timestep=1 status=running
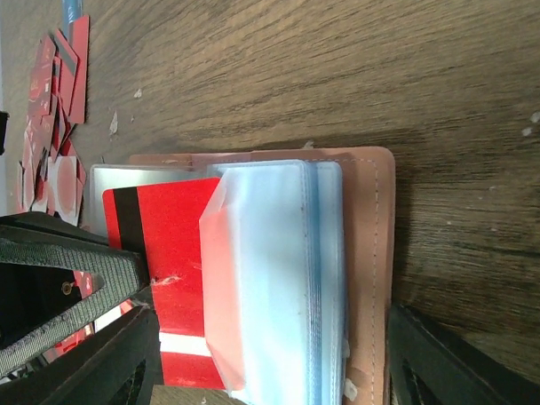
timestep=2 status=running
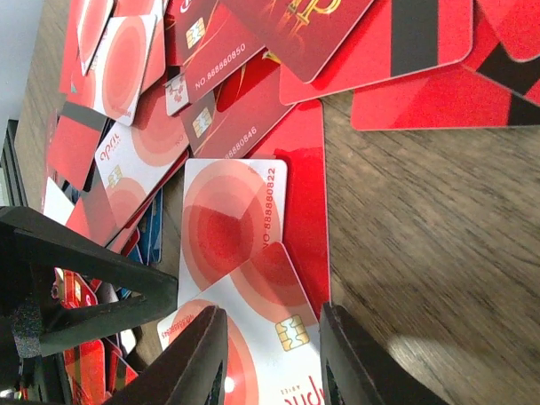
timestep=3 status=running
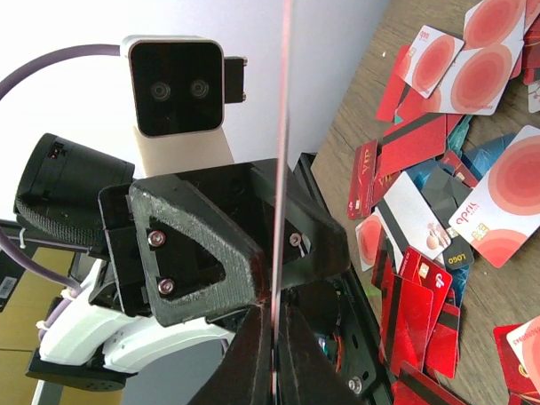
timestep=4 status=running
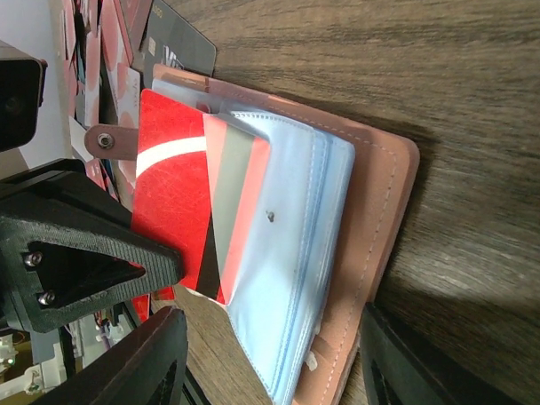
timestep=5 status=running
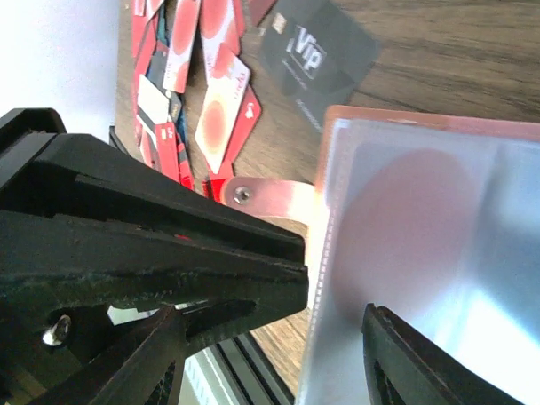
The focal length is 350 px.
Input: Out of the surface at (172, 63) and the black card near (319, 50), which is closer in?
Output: The black card near (319, 50)
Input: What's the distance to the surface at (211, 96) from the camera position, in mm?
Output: Around 275 mm
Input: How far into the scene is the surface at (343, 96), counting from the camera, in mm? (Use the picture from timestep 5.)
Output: Around 163 mm
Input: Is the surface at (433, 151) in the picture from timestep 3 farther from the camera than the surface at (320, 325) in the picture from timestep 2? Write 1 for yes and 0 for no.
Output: 1
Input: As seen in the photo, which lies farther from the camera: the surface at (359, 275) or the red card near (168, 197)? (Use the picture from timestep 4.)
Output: The red card near (168, 197)
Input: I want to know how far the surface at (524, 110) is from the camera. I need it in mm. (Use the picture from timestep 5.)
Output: Around 103 mm
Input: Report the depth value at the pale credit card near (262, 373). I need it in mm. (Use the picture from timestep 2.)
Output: Around 114 mm
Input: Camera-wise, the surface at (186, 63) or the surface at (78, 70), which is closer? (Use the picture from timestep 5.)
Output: The surface at (186, 63)
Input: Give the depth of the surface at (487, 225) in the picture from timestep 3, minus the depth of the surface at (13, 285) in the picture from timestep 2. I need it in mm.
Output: 100 mm
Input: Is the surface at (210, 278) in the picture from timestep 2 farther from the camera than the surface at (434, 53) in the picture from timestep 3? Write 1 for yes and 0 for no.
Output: 0
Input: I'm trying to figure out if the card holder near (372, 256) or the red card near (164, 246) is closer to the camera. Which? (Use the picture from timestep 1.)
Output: The card holder
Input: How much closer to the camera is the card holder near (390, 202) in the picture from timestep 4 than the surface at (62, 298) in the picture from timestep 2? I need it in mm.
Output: 143 mm
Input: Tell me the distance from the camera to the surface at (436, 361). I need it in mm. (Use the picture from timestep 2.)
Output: Around 79 mm
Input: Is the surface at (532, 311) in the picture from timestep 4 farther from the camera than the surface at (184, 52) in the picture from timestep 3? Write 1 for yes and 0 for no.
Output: 0
